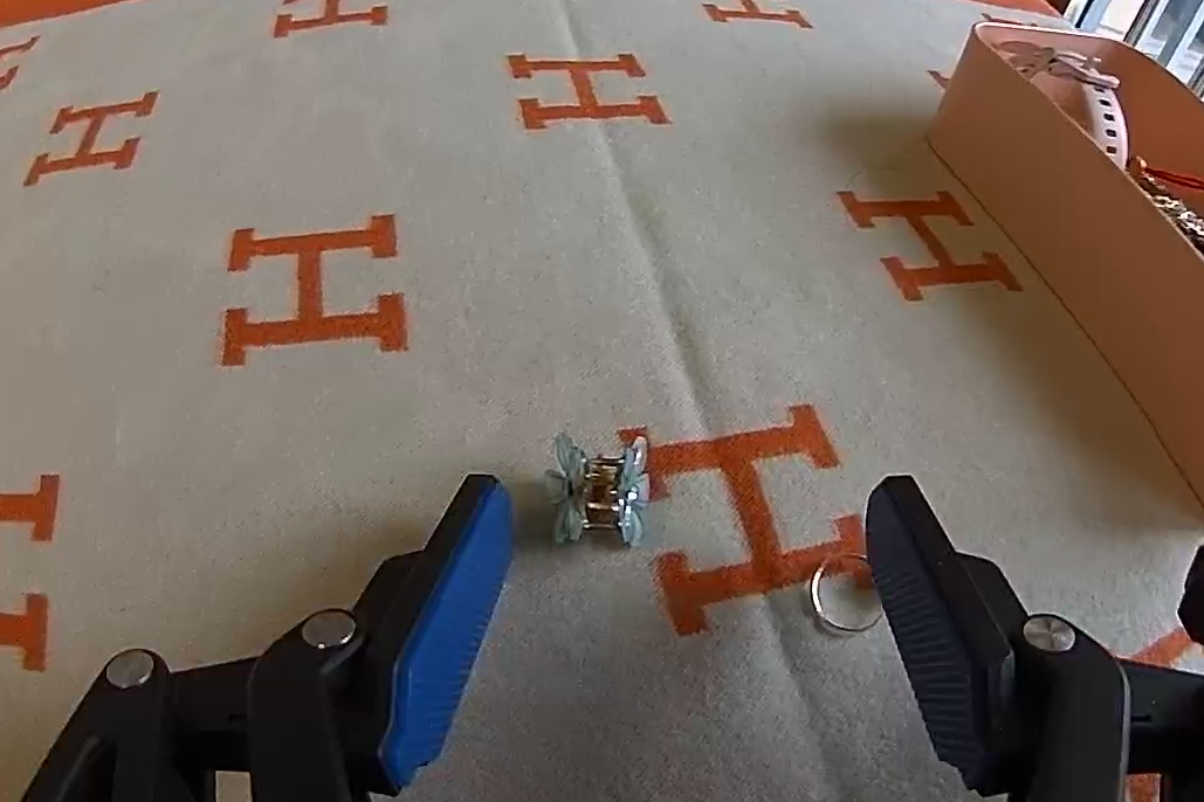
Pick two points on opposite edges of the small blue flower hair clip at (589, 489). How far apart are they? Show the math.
Physical size: about 1.8 cm
Opposite edges: (556, 489), (648, 489)
Size in pixels = 648 - 556 = 92 px
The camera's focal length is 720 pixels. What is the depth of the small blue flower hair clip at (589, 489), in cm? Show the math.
Depth = focal length * physical size / size in pixels = 720 * 1.8 / 92 = 14.1 cm
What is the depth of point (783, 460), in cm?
15.0
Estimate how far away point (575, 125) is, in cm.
21.1
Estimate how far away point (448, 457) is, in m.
0.137
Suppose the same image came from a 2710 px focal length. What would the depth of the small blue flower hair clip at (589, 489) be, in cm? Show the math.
Depth = focal length * physical size / size in pixels = 2710 * 1.8 / 92 = 53.0 cm
